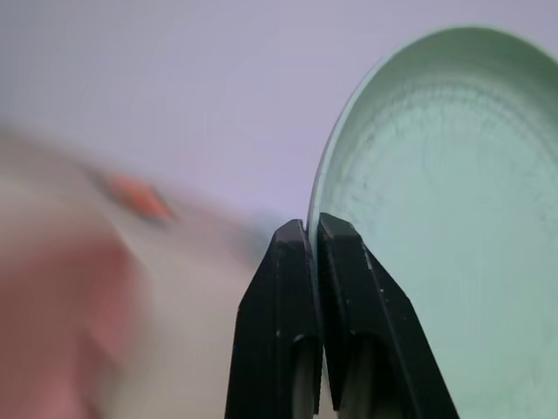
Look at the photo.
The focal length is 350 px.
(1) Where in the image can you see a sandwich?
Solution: I can't see the sandwich here.
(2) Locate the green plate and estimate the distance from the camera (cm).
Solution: column 453, row 219, 14 cm
